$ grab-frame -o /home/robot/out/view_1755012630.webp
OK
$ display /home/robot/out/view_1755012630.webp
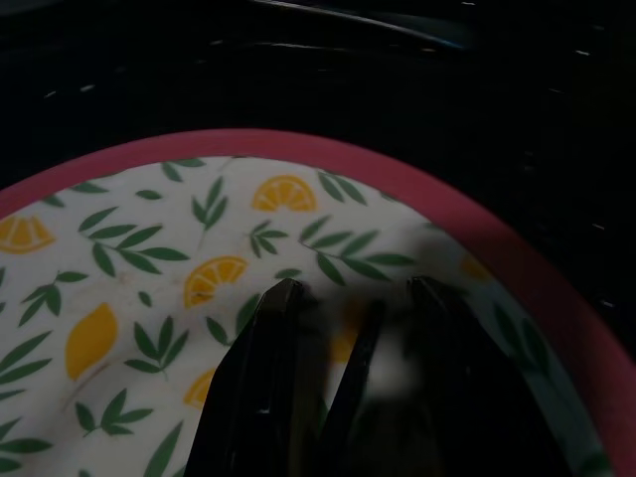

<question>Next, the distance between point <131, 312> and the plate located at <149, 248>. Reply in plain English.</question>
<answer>The Euclidean distance from point <131, 312> to the plate located at <149, 248> measures 20 millimeters.</answer>
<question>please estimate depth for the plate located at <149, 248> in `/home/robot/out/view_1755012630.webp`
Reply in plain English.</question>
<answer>Measured from the camera, the plate located at <149, 248> in `/home/robot/out/view_1755012630.webp` is 121 millimeters away.</answer>
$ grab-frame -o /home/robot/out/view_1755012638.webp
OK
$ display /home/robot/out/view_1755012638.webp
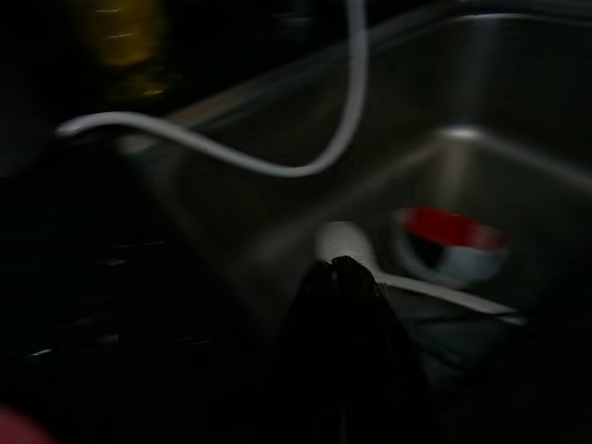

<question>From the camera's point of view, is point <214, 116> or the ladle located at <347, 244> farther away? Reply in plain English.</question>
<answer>Comparing how far the ladle located at <347, 244> and point <214, 116> are from the camera, the farther is the ladle located at <347, 244>.</answer>
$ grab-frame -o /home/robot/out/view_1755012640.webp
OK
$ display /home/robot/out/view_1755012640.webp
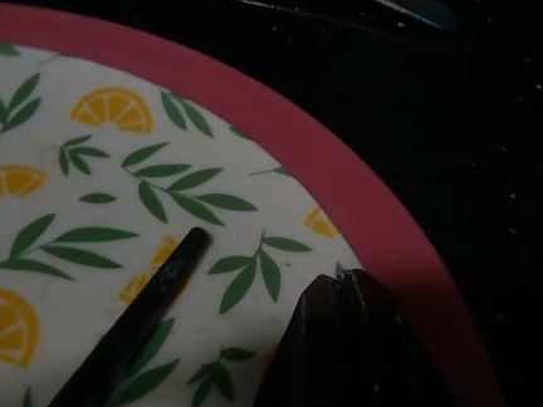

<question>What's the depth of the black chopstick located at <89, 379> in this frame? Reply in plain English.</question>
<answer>The black chopstick located at <89, 379> appears at a camera distance of 97 millimeters.</answer>
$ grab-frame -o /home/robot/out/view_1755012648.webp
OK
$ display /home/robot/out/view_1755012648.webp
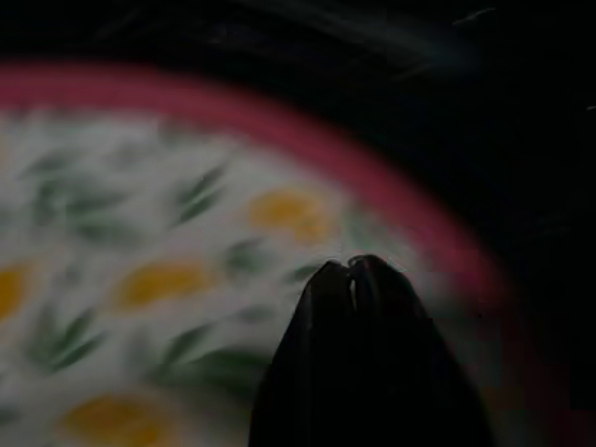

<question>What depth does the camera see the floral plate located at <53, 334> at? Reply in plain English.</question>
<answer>The picture puts the floral plate located at <53, 334> at a depth of 125 millimeters.</answer>
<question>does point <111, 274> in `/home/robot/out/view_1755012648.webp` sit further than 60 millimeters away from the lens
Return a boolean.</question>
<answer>True</answer>
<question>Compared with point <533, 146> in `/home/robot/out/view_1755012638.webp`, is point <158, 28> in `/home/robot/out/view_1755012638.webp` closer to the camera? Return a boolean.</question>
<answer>True</answer>
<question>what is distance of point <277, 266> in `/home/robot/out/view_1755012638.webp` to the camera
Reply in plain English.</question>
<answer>Point <277, 266> in `/home/robot/out/view_1755012638.webp` has a depth from the camera of 435 millimeters.</answer>
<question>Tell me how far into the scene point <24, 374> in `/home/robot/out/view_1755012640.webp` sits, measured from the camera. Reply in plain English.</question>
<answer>Point <24, 374> in `/home/robot/out/view_1755012640.webp` is at a depth of 100 millimeters.</answer>
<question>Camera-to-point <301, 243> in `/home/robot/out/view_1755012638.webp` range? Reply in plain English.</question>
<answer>Point <301, 243> in `/home/robot/out/view_1755012638.webp` lies at roughly 459 millimeters from the camera.</answer>
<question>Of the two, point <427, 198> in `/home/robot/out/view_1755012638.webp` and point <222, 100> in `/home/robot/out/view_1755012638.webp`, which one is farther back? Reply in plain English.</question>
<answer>Of point <427, 198> in `/home/robot/out/view_1755012638.webp` and point <222, 100> in `/home/robot/out/view_1755012638.webp`, the more remote from the camera is point <427, 198> in `/home/robot/out/view_1755012638.webp`.</answer>
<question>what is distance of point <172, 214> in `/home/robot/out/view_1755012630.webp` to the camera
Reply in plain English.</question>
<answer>Along the camera's viewing axis, point <172, 214> in `/home/robot/out/view_1755012630.webp` is 124 millimeters out.</answer>
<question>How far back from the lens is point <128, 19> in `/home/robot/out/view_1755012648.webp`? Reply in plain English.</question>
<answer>Measured from the camera, point <128, 19> in `/home/robot/out/view_1755012648.webp` is 214 millimeters away.</answer>
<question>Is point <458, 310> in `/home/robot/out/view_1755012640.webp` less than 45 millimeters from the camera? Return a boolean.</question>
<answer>False</answer>
